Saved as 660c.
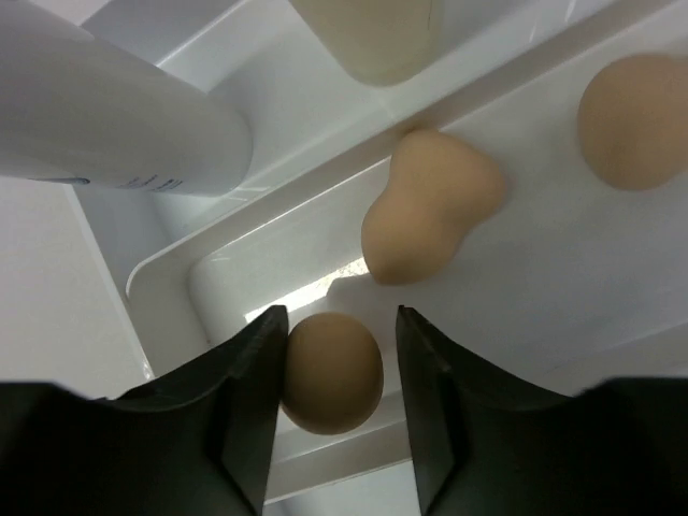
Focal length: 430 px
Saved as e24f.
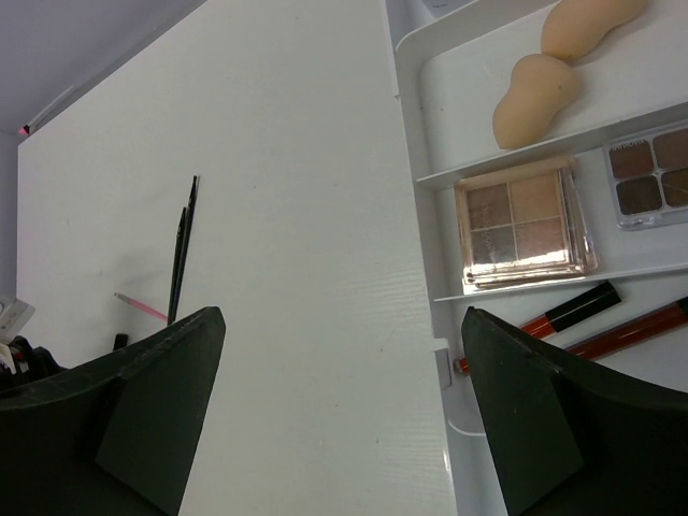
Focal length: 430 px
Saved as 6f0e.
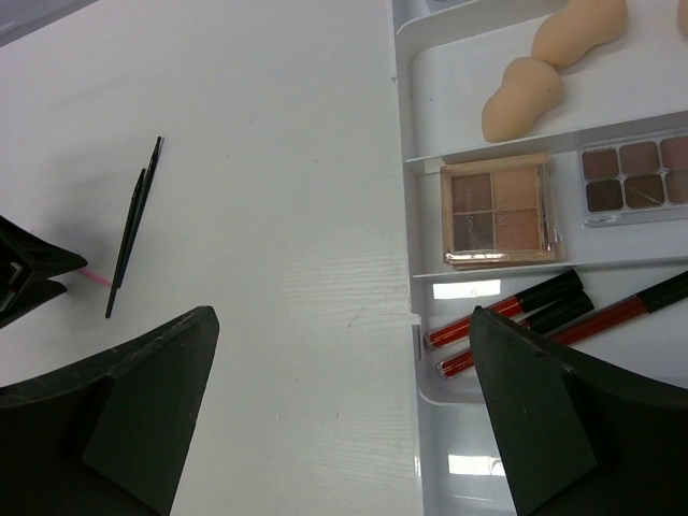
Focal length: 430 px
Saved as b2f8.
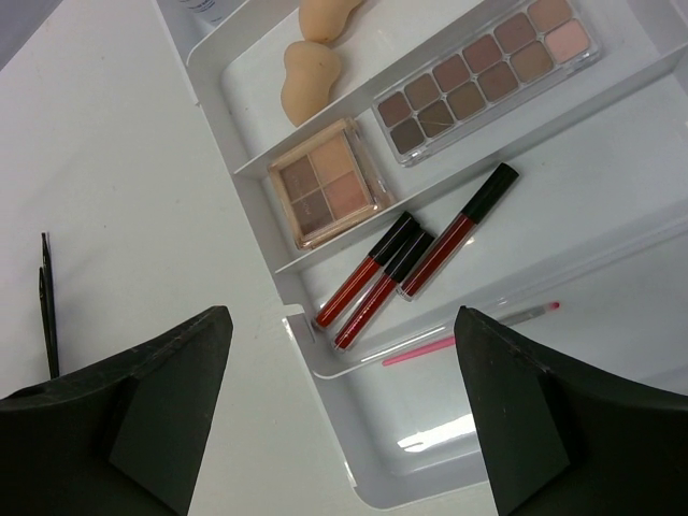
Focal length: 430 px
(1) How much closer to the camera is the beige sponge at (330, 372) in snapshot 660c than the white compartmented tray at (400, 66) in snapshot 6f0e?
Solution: 7.1 in.
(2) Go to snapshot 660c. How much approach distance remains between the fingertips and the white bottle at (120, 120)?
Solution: 0.8 in.
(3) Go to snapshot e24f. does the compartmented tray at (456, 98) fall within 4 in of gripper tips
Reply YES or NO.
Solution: NO.
